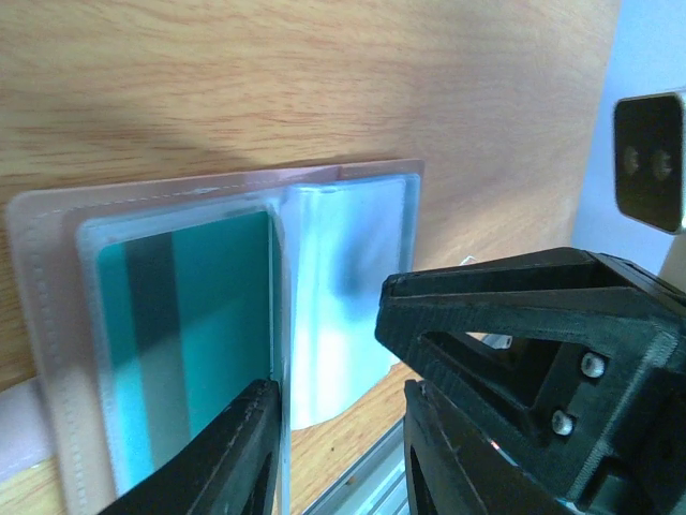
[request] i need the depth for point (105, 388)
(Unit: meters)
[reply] 0.103
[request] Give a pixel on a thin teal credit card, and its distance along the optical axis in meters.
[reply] (199, 332), 0.119 m
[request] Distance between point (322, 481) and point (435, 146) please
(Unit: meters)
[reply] 0.176
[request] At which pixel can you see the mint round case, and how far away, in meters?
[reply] No mint round case visible
